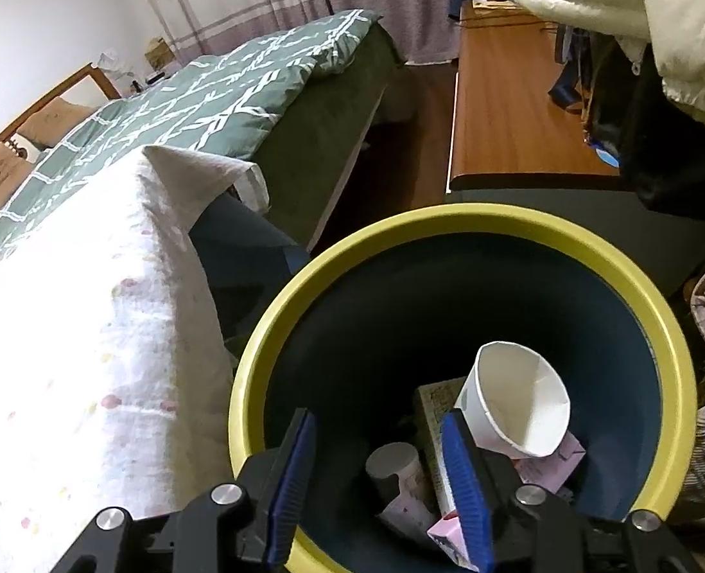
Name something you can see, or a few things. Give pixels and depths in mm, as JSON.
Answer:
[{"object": "white paper cup", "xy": [516, 404], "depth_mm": 245}, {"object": "yellow-rimmed blue trash bin", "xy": [316, 287], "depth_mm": 245}, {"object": "grey-capped container", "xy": [396, 468], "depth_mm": 294}, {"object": "wooden desk", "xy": [516, 115], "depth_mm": 570}]

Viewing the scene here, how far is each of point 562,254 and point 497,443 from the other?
0.405ft

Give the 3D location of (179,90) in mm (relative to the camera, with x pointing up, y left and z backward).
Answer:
(967, 846, -1622)

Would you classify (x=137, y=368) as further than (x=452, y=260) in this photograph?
No

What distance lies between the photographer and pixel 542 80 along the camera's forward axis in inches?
25.47

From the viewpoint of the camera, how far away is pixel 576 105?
528 millimetres

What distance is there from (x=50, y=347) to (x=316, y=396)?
0.628ft

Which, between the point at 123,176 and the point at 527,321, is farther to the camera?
the point at 123,176

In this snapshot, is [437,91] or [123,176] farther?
[437,91]

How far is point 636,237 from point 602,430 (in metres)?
0.361

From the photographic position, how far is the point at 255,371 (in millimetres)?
209

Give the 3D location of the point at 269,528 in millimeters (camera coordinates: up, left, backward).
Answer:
(-47, 17, -67)

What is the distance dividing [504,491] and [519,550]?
0.018 metres

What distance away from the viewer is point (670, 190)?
9.54 inches

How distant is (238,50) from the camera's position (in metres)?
1.811

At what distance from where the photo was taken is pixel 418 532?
0.260 meters

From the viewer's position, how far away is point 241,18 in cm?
243.9

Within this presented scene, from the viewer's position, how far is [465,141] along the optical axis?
21.67 inches
